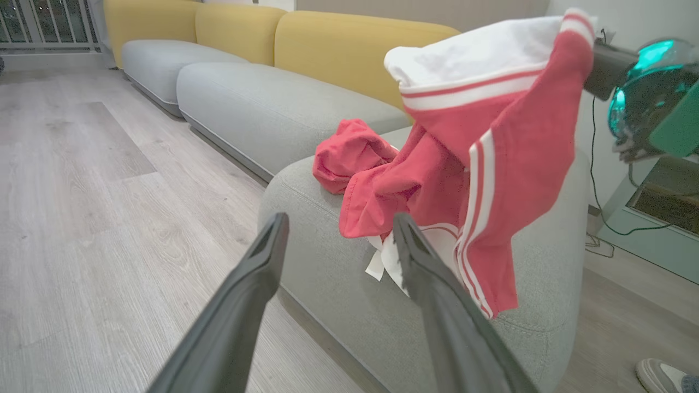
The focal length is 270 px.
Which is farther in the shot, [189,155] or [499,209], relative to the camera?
[189,155]

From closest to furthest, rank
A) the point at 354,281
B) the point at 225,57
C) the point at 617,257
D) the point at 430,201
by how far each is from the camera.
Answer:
the point at 430,201 → the point at 354,281 → the point at 617,257 → the point at 225,57

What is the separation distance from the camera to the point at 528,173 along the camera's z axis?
0.15 meters

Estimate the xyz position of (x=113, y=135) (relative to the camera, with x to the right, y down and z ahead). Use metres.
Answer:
(-1.235, -0.274, 1.373)

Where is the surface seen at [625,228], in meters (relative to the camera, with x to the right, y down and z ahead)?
(1.298, 0.198, 1.182)

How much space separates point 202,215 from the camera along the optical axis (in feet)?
3.02

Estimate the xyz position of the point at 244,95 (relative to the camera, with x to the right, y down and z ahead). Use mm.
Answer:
(-414, -370, 1072)

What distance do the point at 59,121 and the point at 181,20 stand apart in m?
1.50

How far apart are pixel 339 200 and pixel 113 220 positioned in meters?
0.83

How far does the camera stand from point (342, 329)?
46.9 cm

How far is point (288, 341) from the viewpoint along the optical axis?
1.947ft

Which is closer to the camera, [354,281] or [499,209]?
[499,209]

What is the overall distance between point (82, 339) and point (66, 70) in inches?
127.91

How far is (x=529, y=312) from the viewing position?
0.32 metres

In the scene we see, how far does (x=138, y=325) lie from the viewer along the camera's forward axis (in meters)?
0.57

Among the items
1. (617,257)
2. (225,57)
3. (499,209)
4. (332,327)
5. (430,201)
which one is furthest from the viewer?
(225,57)

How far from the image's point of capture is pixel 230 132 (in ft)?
3.77

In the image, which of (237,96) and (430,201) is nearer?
(430,201)

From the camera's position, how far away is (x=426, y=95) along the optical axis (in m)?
0.19

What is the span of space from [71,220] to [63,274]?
249 mm

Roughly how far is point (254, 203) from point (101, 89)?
2100 millimetres

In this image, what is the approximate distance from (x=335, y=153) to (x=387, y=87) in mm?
954

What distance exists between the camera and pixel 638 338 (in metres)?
0.72
